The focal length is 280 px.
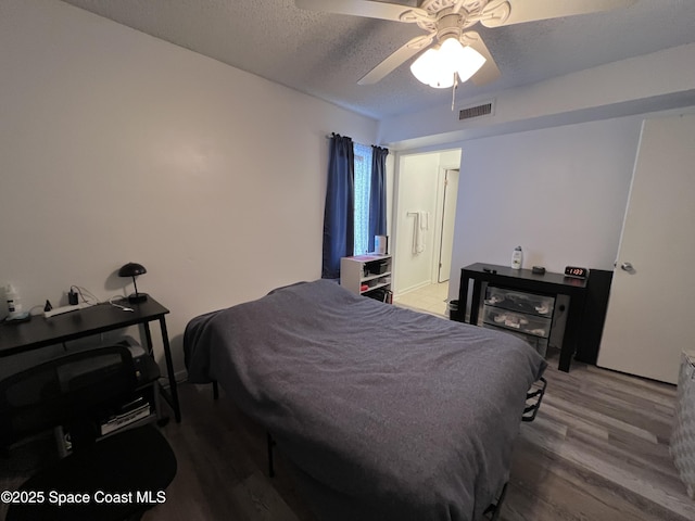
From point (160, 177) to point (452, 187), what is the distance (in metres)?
4.63

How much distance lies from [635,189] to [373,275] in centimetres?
244

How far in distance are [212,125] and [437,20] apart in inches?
68.2

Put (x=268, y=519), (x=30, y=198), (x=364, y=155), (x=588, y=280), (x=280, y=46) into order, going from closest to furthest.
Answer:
(x=268, y=519) < (x=30, y=198) < (x=280, y=46) < (x=588, y=280) < (x=364, y=155)

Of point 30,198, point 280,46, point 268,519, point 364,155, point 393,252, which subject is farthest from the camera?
point 393,252

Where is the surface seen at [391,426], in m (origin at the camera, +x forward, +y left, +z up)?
(1.11, -0.17, -0.66)

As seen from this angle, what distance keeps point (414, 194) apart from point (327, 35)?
2.90m

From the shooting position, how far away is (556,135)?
8.93 ft

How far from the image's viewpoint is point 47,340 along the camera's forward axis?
1.37 metres

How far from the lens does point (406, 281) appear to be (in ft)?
15.3

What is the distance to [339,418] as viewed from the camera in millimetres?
1167

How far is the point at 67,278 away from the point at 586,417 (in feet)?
11.7

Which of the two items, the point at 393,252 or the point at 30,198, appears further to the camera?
the point at 393,252

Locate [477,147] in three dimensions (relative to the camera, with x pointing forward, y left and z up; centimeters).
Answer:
(322, -149, 130)

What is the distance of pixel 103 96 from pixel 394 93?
2.26 m

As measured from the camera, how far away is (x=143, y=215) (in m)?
1.96

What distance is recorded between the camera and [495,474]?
1119mm

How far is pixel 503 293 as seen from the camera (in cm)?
290

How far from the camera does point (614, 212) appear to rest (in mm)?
2516

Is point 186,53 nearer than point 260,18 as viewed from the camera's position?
No

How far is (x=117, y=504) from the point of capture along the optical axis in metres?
0.92

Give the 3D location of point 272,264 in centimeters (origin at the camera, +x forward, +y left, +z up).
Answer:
(272, 73, -4)

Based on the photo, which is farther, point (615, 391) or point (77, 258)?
point (615, 391)
